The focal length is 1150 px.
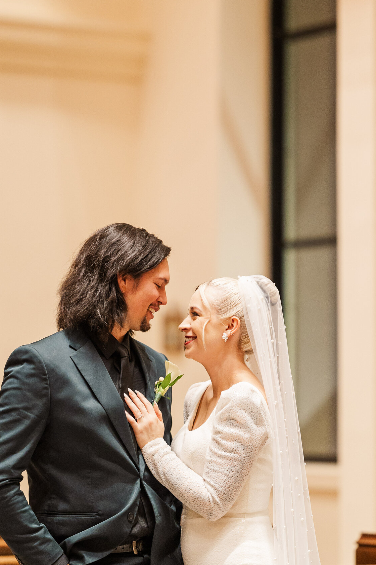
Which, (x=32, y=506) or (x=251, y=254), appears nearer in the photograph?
(x=32, y=506)

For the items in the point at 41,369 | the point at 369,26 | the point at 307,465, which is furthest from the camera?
the point at 307,465

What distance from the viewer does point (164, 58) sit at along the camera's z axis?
27.6 ft

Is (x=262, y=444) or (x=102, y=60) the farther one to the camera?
(x=102, y=60)

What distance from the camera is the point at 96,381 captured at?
3.25 meters

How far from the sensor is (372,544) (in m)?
4.67

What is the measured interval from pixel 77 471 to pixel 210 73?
5.05m

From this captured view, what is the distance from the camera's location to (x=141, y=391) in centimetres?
347

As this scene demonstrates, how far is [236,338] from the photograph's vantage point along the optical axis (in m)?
3.43

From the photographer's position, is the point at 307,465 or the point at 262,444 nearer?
the point at 262,444

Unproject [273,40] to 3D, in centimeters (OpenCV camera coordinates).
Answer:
(61, -174, 825)

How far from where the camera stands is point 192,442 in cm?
341

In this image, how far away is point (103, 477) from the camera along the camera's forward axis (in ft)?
10.6

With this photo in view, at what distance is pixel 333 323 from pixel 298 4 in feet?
7.54

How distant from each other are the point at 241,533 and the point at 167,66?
5.54m

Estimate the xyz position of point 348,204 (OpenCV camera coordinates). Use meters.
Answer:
(0.84, -0.41, 6.02)

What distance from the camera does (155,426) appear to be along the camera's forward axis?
3.31 m

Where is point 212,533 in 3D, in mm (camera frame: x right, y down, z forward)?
(69, 723, 3359)

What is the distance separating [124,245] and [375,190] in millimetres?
2883

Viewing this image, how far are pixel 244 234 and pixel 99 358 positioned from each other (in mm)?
4670

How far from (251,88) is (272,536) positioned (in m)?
5.08

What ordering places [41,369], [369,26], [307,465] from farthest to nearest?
[307,465]
[369,26]
[41,369]

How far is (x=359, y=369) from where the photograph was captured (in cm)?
592
